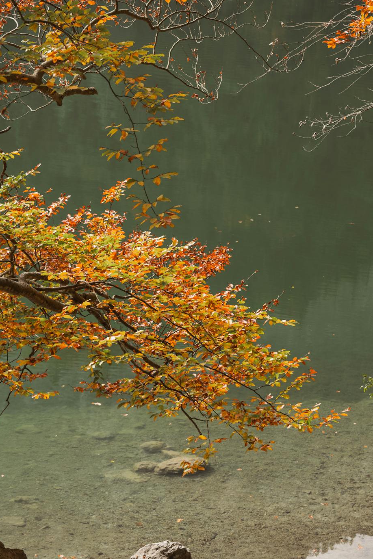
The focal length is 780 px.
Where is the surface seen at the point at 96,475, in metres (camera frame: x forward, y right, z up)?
(10.83, -1.24, -2.71)

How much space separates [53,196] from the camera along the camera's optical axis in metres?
20.2

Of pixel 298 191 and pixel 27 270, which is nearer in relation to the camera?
pixel 27 270

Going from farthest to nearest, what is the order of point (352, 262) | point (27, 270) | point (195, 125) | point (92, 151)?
point (195, 125) → point (92, 151) → point (352, 262) → point (27, 270)

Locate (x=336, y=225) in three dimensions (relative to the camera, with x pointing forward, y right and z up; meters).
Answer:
(21.69, 4.15, 1.49)

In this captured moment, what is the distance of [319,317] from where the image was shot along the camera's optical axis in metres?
16.4

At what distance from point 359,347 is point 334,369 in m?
1.23

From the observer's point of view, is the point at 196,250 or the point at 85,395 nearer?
the point at 196,250

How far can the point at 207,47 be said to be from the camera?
3608cm

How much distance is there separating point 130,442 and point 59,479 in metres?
1.39

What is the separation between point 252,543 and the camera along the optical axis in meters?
9.51

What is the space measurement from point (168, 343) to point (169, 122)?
1472mm

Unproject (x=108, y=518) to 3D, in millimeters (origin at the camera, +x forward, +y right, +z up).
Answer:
(9960, -990, -3052)

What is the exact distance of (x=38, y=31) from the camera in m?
5.15

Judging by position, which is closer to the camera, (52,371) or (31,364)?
(31,364)

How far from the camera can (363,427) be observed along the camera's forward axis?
1227 centimetres

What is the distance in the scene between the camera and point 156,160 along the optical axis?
992 inches

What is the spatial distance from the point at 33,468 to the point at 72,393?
2260 mm

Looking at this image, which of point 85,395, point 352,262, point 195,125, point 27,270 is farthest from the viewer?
point 195,125

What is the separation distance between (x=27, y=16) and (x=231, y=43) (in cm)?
3484

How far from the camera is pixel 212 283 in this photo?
17.1 metres

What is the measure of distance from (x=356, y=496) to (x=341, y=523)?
0.69 metres

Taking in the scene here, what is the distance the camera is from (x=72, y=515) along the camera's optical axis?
995 centimetres
